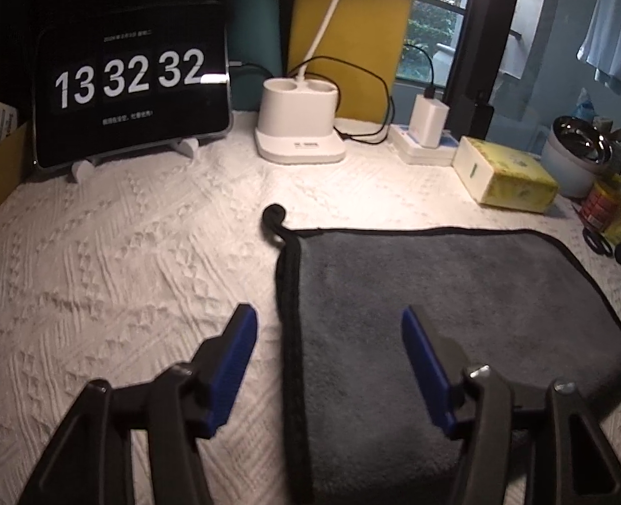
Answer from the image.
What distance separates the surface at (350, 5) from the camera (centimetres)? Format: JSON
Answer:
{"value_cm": 26}
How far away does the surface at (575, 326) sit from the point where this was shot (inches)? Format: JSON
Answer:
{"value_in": 7}
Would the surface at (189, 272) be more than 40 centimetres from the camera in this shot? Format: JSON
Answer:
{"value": false}
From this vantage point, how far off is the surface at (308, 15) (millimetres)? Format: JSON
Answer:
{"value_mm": 281}
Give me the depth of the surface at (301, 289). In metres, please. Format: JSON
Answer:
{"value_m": 0.19}
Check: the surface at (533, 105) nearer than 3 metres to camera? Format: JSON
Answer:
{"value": true}
